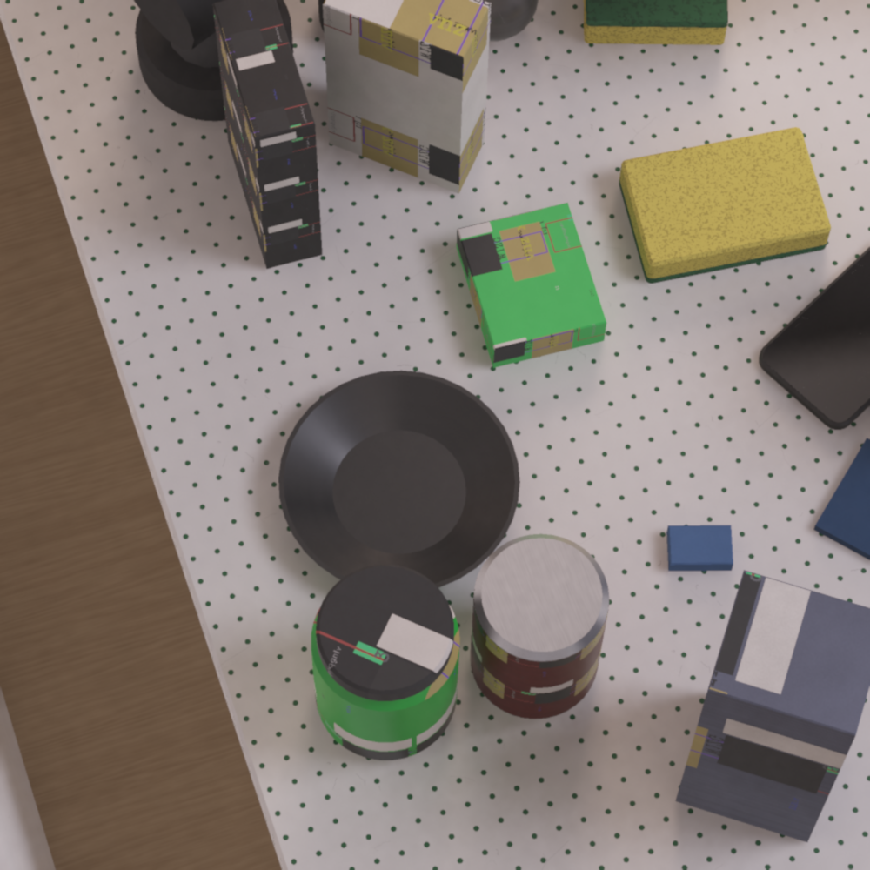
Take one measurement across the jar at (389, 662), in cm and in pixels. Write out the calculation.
Actual size ~ 7.9 cm
Edge pixels: (312, 662), (458, 662)
Apparent size = 458 - 312 = 146 px
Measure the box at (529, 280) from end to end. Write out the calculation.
Actual size ~ 8.8 cm
Edge pixels: (510, 216), (552, 353)
Apparent size = sqrt((552 - 510)**2 + (353 - 216)**2) = 143 px
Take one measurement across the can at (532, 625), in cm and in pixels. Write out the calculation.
Actual size ~ 7.2 cm
Edge pixels: (472, 622), (604, 630)
Apparent size = sqrt((604 - 472)**2 + (630 - 622)**2) = 132 px
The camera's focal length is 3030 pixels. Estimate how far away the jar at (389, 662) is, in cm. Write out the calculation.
Depth = focal length * actual size / apparent size = 3030 * 7.9 / 146 = 164.0 cm
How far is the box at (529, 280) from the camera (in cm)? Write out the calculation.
Depth = focal length * actual size / apparent size = 3030 * 8.8 / 143 = 186.5 cm
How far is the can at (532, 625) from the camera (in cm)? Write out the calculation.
Depth = focal length * actual size / apparent size = 3030 * 7.2 / 132 = 165.3 cm
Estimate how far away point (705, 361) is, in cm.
182.5
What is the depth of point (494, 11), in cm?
186.7
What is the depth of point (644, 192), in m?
1.84
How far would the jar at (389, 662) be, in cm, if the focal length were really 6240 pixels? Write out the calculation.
Depth = focal length * actual size / apparent size = 6240 * 7.9 / 146 = 337.6 cm
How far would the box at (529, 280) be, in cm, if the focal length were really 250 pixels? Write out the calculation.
Depth = focal length * actual size / apparent size = 250 * 8.8 / 143 = 15.4 cm
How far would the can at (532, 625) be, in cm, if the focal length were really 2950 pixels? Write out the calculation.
Depth = focal length * actual size / apparent size = 2950 * 7.2 / 132 = 160.9 cm
